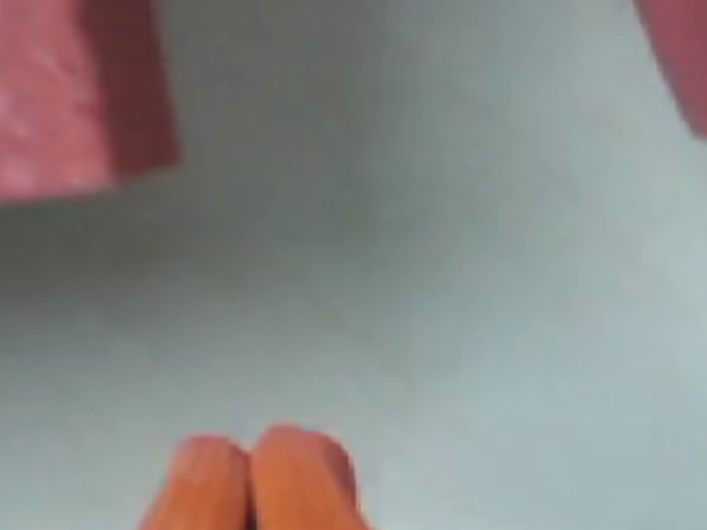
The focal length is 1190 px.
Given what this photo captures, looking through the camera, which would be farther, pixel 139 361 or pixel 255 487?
pixel 139 361

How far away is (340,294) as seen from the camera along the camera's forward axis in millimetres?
201

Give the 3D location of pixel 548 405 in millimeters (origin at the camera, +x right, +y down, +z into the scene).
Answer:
(32, 23, 204)

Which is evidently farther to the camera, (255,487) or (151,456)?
(151,456)

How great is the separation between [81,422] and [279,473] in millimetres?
106

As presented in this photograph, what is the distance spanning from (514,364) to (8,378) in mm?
86

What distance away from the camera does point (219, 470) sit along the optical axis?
0.348 feet

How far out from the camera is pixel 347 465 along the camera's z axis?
20.3 centimetres

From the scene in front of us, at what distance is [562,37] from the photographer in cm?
19.5

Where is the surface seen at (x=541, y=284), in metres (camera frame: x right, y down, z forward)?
(0.031, 0.003, 0.201)

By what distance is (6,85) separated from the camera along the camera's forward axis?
0.099 metres

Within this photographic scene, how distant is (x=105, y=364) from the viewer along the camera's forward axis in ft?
0.665

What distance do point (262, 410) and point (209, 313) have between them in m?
0.019

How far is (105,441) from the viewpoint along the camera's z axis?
20.5 centimetres

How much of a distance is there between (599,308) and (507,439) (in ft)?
0.087

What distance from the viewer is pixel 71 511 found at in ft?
0.677

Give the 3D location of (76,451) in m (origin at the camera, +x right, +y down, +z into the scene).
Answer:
(-0.048, 0.032, 0.205)

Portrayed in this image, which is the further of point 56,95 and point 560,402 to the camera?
point 560,402

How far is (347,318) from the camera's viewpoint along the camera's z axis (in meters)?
0.202

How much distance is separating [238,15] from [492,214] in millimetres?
53
